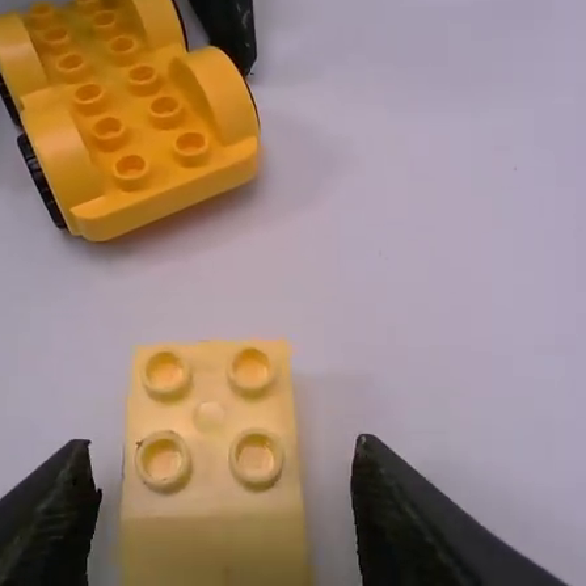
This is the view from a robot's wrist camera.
### How far are the gripper fingertips from the block located at (211, 507) in centimetres?
1.0

